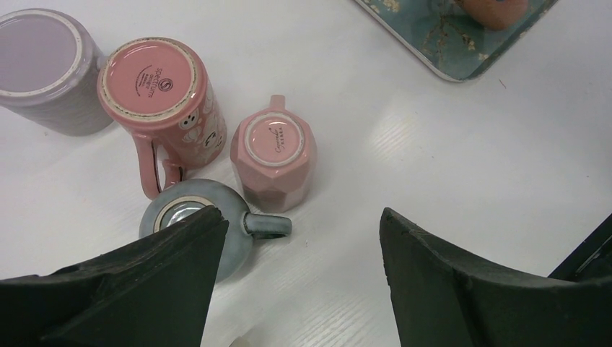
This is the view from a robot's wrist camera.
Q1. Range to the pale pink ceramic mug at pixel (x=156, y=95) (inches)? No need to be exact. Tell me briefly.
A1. Roughly 10 in.

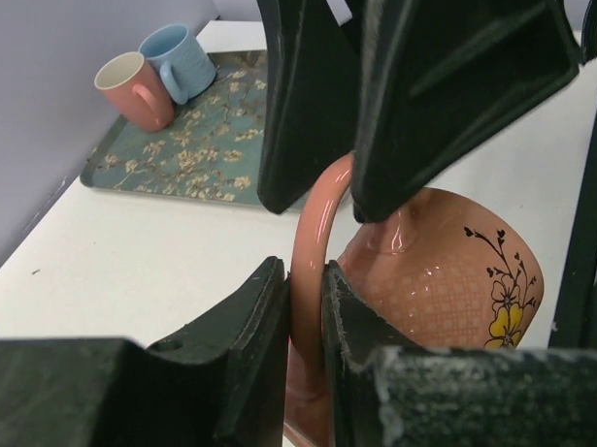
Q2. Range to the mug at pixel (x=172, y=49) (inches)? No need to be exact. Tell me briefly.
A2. Roughly 25 in.

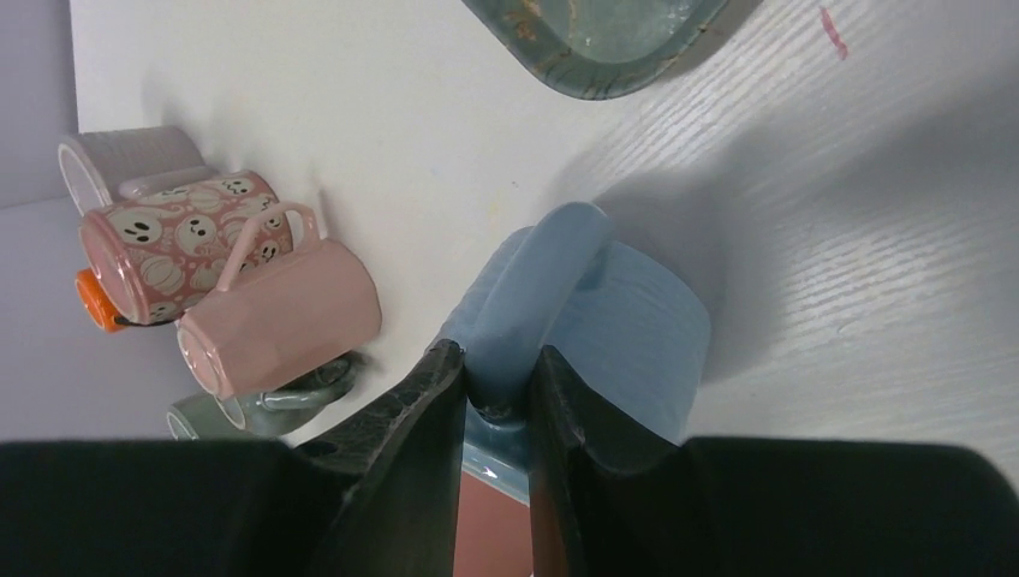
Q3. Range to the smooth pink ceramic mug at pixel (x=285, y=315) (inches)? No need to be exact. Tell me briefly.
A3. Roughly 13 in.

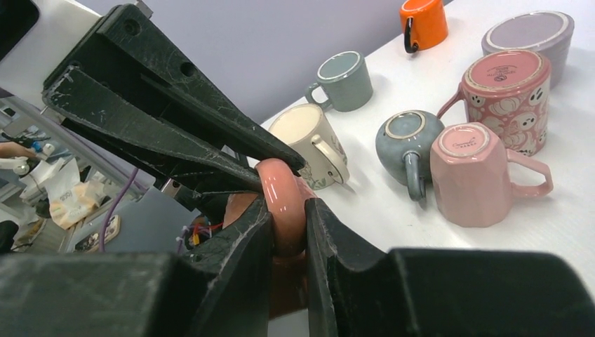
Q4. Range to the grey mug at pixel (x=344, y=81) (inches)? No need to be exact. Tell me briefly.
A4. Roughly 22 in.

